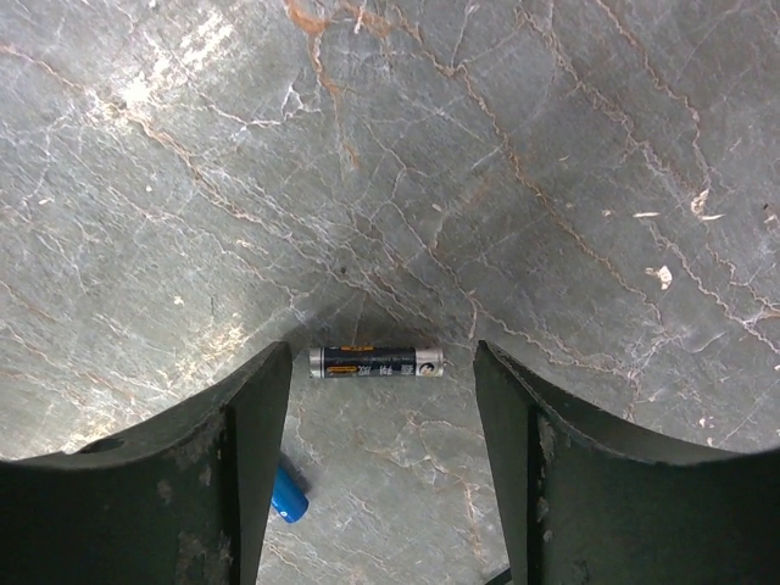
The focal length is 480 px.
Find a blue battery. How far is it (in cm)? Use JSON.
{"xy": [288, 500], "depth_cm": 16.2}
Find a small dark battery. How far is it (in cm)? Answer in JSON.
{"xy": [347, 360], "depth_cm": 14.8}
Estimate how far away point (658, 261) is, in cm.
15.4
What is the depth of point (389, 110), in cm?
13.2
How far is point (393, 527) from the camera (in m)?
0.18
